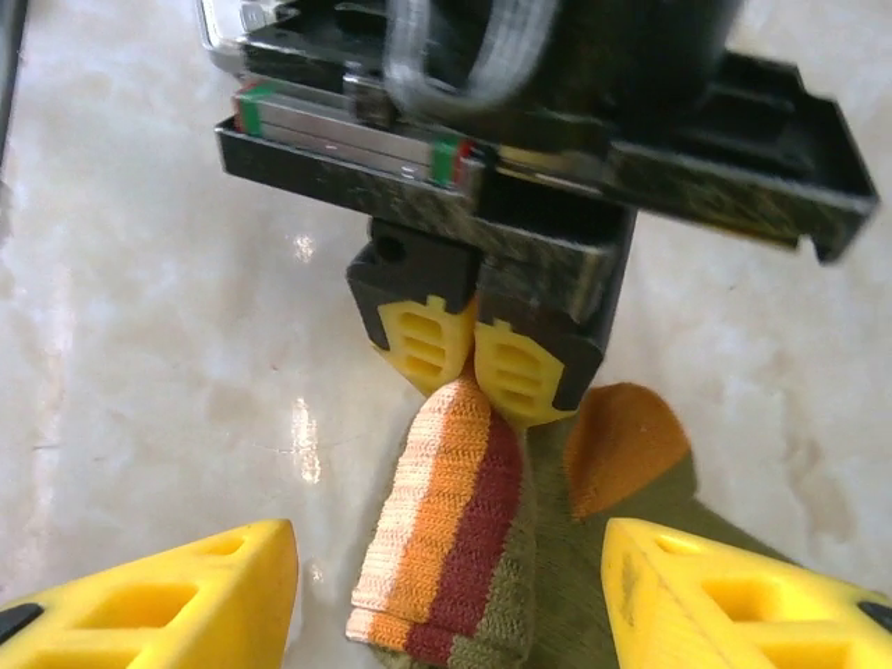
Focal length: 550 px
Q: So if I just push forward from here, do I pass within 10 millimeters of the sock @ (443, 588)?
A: no
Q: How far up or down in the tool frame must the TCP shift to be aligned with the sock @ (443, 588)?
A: down by 31 millimeters
